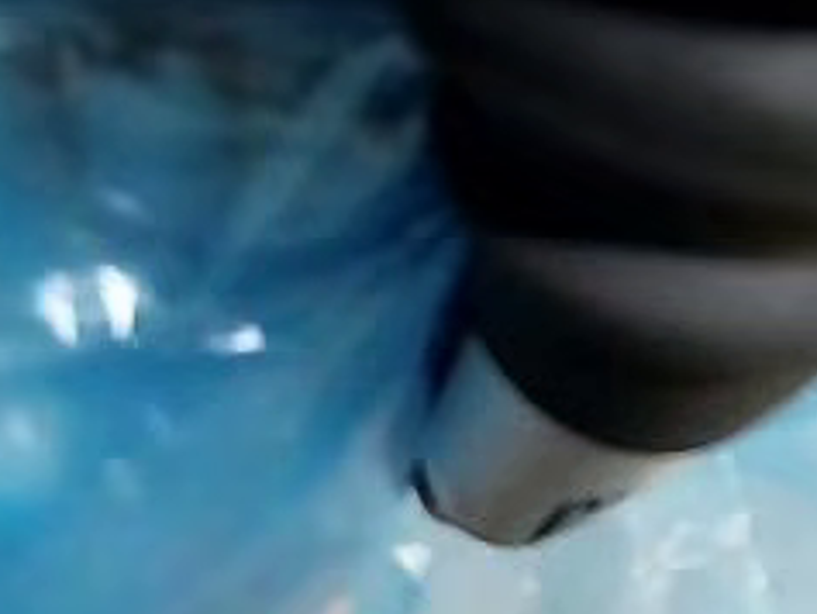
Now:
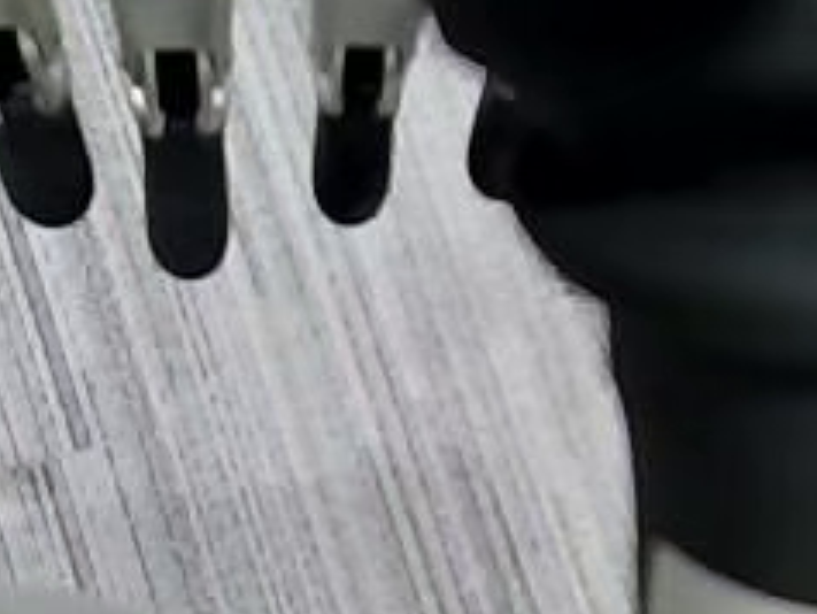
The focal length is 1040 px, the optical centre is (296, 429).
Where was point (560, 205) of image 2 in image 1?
on the gripper
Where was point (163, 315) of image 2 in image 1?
out of view
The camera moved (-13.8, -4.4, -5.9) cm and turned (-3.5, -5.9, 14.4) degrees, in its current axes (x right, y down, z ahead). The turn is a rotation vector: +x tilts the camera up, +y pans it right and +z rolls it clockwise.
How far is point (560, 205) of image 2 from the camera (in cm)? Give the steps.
Match in image 1: it moves with the camera, so can't triangulate
Depth by eye ≈ 6.6 cm
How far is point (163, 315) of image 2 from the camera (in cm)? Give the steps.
Match in image 1: out of view, so can't triangulate
Depth by eye ≈ 55.9 cm
